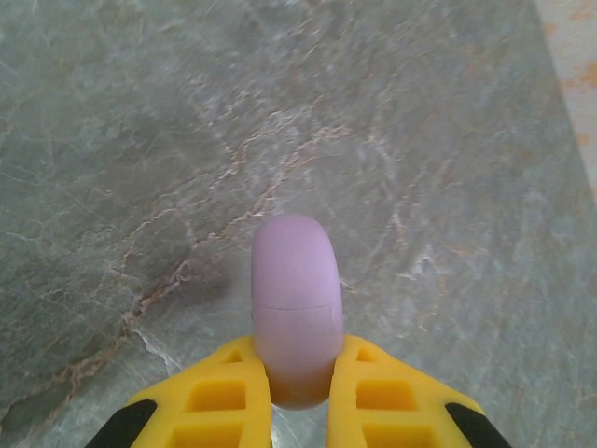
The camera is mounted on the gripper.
**Question:** Determine whether the lilac charging case is wider than 1.5 inches.
**Answer:** no

**Question:** Estimate the actual length of the lilac charging case. In inches, please.
**Answer:** 1.7 inches

